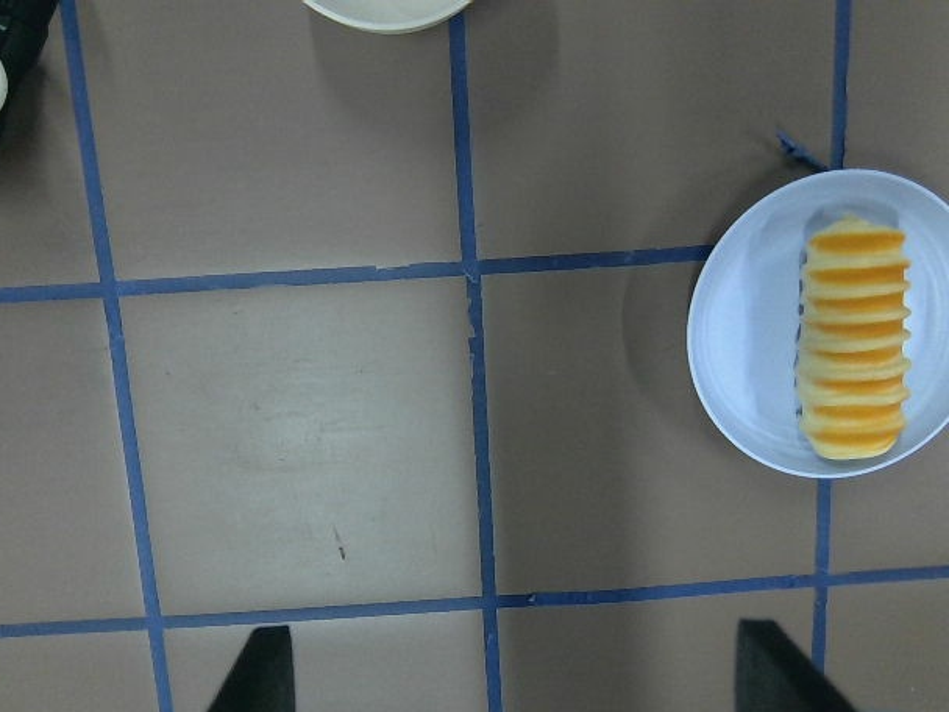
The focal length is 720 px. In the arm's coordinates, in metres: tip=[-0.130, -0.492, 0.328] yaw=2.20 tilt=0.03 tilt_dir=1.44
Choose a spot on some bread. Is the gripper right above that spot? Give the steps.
Bread: at (853, 347)
Going straight down, the gripper lands at: (463, 395)
Error right in the image ≈ 0.240 m
Error up in the image ≈ 0.031 m
Image right, in the arm's axes = (cos(yaw), sin(yaw)) = (cos(2.20), sin(2.20)) = (-0.589, 0.808)
Image up, in the arm's axes = (-sin(yaw), cos(yaw)) = (-0.808, -0.589)
Move = error right × image right + error up × image up = 0.240 × (-0.589, 0.808) + 0.031 × (-0.808, -0.589) = (-0.166, 0.176) m
Target = tip + move = (-0.130, -0.492) + (-0.166, 0.176) = (-0.296, -0.316) m
Length of the move = √((-0.166)² + 0.176²) = 0.242 m
Lined up (within 0.02 m)? 0.242 ≥ 0.02, so no
